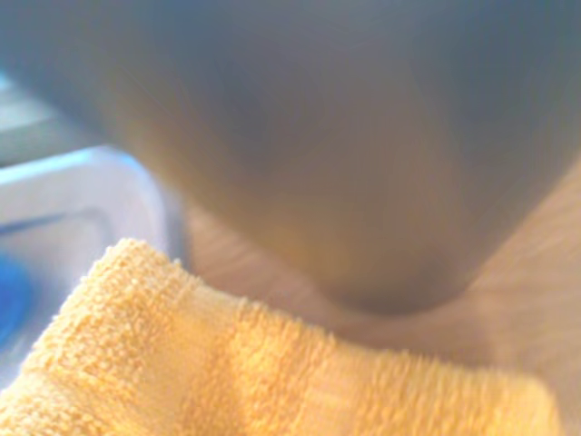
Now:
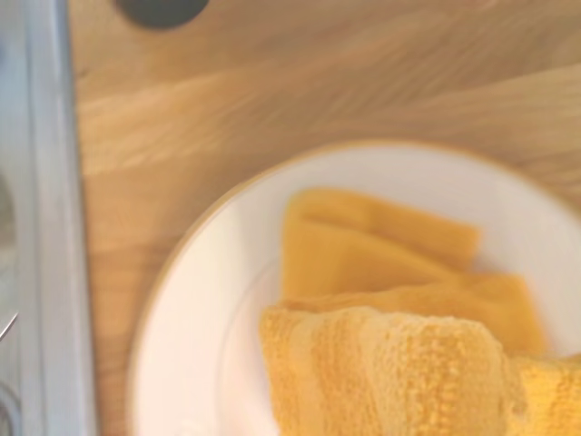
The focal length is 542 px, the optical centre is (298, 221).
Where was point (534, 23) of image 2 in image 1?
out of view
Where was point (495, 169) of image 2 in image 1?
out of view
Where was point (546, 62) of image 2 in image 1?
out of view
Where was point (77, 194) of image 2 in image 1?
out of view
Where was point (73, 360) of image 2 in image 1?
out of view
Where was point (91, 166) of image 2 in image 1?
out of view
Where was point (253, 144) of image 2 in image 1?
out of view
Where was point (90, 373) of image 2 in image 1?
out of view
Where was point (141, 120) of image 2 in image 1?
out of view
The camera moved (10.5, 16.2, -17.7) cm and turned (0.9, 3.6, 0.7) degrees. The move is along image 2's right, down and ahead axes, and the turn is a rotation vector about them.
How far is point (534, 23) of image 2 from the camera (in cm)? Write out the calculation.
Match in image 1: out of view, so can't triangulate
Depth ≈ 33.1 cm
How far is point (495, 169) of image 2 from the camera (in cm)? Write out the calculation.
Match in image 1: out of view, so can't triangulate
Depth ≈ 30.4 cm
